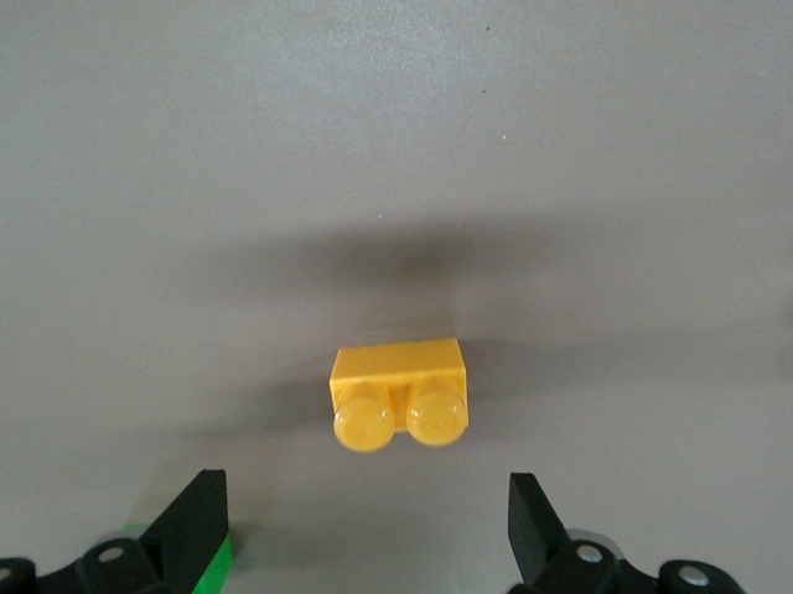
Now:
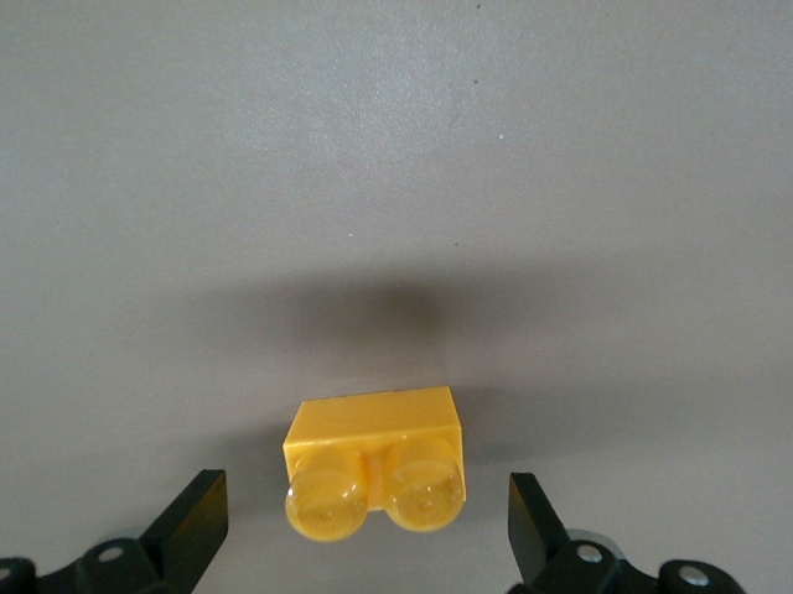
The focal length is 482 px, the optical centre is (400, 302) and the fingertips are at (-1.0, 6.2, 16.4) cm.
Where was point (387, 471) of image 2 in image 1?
[409, 402]
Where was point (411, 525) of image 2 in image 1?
[428, 440]
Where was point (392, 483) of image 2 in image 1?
[413, 410]
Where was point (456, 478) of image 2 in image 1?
[462, 408]
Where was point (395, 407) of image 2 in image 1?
[414, 354]
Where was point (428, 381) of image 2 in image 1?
[440, 334]
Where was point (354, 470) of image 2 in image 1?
[384, 401]
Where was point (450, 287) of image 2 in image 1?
[460, 254]
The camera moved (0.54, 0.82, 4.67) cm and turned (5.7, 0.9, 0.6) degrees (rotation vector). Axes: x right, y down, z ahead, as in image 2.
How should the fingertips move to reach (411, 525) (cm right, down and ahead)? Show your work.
Match in image 1: (428, 440)
Lens distortion: small
Without the rotation = (428, 440) rotated by (-5.7, -0.9, -0.6) degrees = (423, 493)
Disparity in y = 493 - 525 = -32 px
Pixels from centre = 493 - 302 = 191 px
Depth = (focal length · move down - pixels from centre · move ahead) / disparity = (482 · 0.82 - 191 · 4.67) / (-32) = (395.24 - 891.97) / (-32) = -496.73 / (-32) = 15.5 cm
Right of the camera = (x - centre x) · depth / focal length = (411 - 400) · 15.5 / 482 = 0.4 cm
Down from the camera = (y - centre y) · depth / focal length = (525 - 302) · 15.5 / 482 = 7.2 cm
From the fingertips = (right, down, depth) - fingertips = (0.4, 7.2, 15.5) - (-1.0, 6.2, 16.4) = (1.4, 1.0, -0.9) cm
Between the fingers? yes
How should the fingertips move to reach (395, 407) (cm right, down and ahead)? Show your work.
Match in image 1: (414, 354)
Lens distortion: small
Without the rotation = (414, 354) rotated by (-5.7, -0.9, -0.6) degrees = (407, 403)
Disparity in x = 407 - 395 = 12 px
Pixels from centre = 407 - 400 = 7 px
Depth = (focal length · move right - pixels from centre · move ahead) / disparity = (482 · 0.54 - 7 · 4.67) / 12 = (260.28 - 32.69) / 12 = 227.59 / 12 = 19.0 cm
Right of the camera = (x - centre x) · depth / focal length = (395 - 400) · 19.0 / 482 = -0.2 cm
Down from the camera = (y - centre y) · depth / focal length = (407 - 302) · 19.0 / 482 = 4.1 cm
From the fingertips = (right, down, depth) - fingertips = (-0.2, 4.1, 19.0) - (-1.0, 6.2, 16.4) = (0.8, -2.1, 2.6) cm
Between the fingers? no
